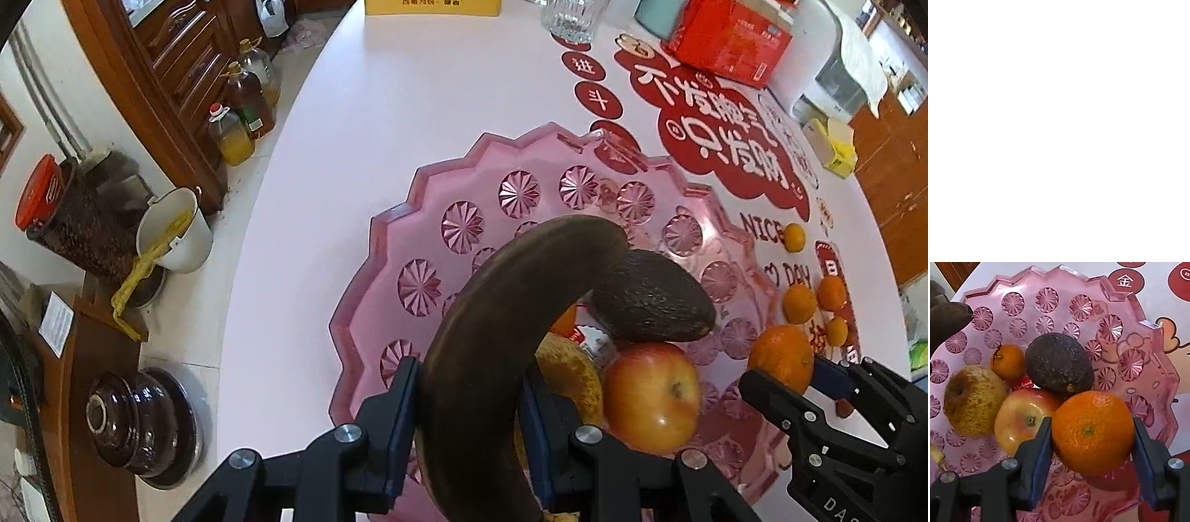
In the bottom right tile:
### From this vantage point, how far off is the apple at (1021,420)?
15.6 cm

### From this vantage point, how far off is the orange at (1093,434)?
9.4 cm

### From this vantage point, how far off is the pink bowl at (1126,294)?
18.9 cm

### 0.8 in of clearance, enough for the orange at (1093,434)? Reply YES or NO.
NO

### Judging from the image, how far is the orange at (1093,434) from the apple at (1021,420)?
8.3 cm

